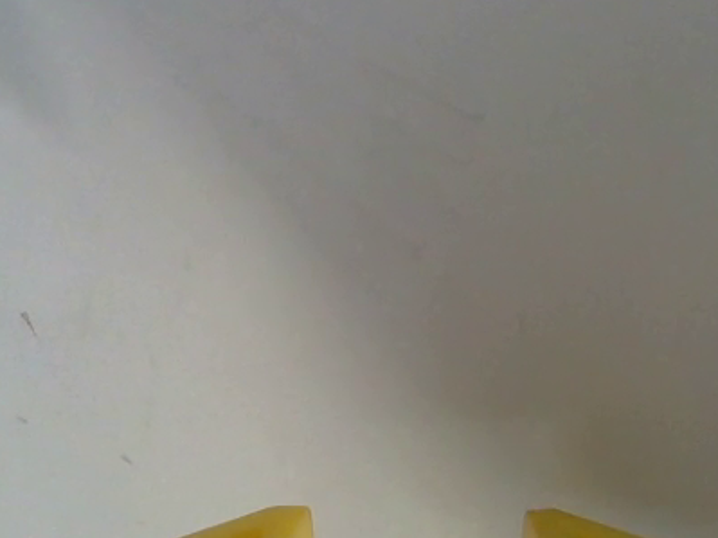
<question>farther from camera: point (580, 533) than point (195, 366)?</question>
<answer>no</answer>
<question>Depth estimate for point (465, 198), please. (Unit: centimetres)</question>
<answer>9.5</answer>
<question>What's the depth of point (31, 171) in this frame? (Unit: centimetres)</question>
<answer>12.3</answer>
